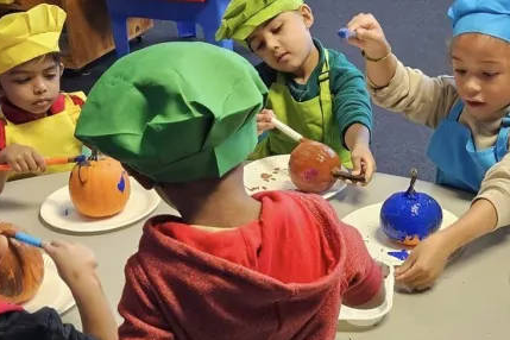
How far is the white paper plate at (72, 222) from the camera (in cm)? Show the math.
Opposite edges: (38, 214), (161, 200)
True span ≈ 25.3 cm
Span in pixels = √((161 - 38)² + (214 - 200)²) = 124 px
Focal length ≈ 890 px
Depth = focal length × true span / span in pixels = 890 × 25.3 / 124 = 181.6 cm
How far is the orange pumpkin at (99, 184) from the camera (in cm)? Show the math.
Opposite edges: (99, 157), (99, 219)
True span ≈ 12.5 cm
Span in pixels = 219 - 157 = 62 px
Depth = focal length × true span / span in pixels = 890 × 12.5 / 62 = 179.4 cm
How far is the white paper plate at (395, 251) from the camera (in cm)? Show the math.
Opposite edges: (380, 262), (445, 209)
True span ≈ 15.7 cm
Span in pixels = √((445 - 380)² + (262 - 209)²) = 84 px
Depth = focal length × true span / span in pixels = 890 × 15.7 / 84 = 166.3 cm
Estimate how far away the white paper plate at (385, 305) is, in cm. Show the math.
Opposite edges: (394, 268), (342, 328)
True span ≈ 12.8 cm
Span in pixels = √((394 - 342)² + (328 - 268)²) = 79 px
Depth = focal length × true span / span in pixels = 890 × 12.8 / 79 = 144.2 cm
